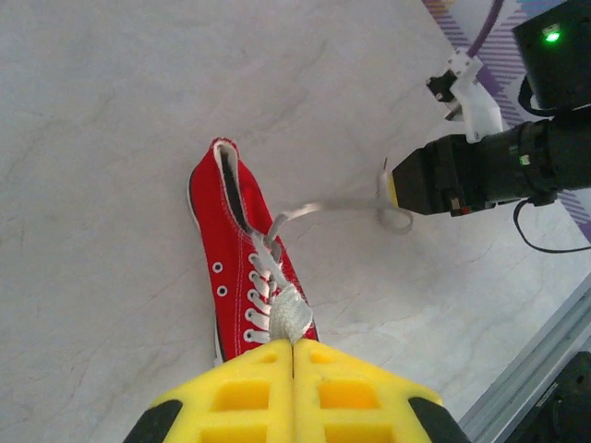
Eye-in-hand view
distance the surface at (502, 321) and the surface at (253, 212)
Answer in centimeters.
That's roughly 33.3 centimeters.
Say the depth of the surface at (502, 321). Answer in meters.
The depth is 0.430 meters.
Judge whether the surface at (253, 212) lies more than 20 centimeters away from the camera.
yep
